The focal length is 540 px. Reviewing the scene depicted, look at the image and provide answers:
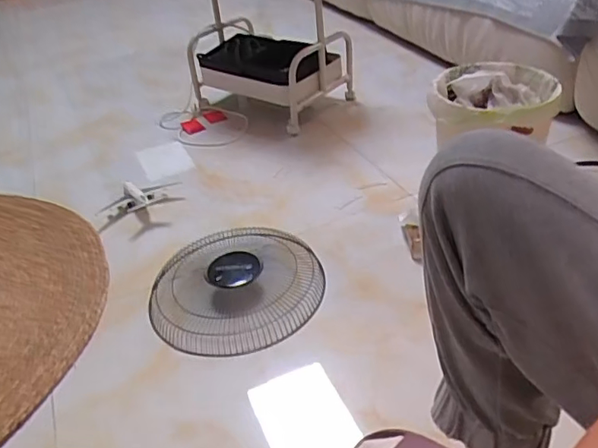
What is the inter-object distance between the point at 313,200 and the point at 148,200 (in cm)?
37.6

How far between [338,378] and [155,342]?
1.085 ft

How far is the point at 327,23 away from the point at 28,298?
4.955 ft

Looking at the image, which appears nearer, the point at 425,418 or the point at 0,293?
the point at 425,418

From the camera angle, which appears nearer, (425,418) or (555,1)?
(425,418)

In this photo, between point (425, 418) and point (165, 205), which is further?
point (165, 205)

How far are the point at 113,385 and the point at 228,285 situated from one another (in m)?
0.248

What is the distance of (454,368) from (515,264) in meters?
0.145

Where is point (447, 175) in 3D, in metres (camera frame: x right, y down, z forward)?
(0.120, -0.039, 0.433)

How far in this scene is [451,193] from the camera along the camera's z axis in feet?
1.405

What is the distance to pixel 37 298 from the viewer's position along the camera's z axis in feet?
3.493

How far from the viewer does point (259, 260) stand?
40.95 inches

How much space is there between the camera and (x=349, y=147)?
4.695 ft

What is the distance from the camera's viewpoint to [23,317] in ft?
3.393

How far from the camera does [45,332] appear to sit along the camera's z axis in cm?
100.2

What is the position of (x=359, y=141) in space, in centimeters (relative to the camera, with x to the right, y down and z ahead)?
(16.7, -22.9, 149.9)

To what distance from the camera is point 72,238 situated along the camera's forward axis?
121.9cm

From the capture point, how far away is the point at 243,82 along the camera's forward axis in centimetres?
147.0

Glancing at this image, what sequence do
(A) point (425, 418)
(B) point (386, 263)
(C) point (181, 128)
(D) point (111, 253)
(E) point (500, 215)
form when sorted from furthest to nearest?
(C) point (181, 128) > (D) point (111, 253) > (B) point (386, 263) > (A) point (425, 418) > (E) point (500, 215)

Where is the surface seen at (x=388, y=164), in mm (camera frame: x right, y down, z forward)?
(230, -153, 1381)

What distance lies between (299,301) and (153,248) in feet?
1.345

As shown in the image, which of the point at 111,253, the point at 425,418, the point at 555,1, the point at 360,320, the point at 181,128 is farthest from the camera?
the point at 181,128

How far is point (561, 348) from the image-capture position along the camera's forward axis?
0.386 metres
